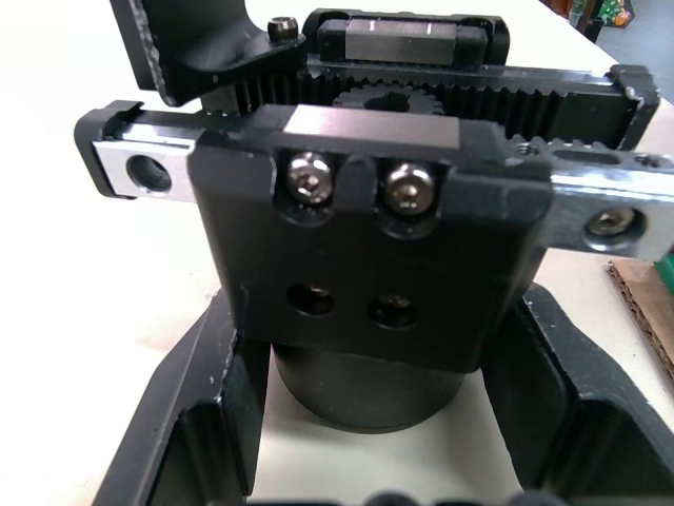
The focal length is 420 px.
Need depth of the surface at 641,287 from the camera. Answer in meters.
0.110 meters

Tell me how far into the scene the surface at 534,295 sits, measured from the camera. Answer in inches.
2.8 inches

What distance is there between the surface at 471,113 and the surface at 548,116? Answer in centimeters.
1.2 centimeters

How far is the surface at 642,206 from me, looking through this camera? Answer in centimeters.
5.2 centimeters

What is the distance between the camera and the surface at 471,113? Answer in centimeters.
6.8 centimeters

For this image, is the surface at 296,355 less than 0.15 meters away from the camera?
yes

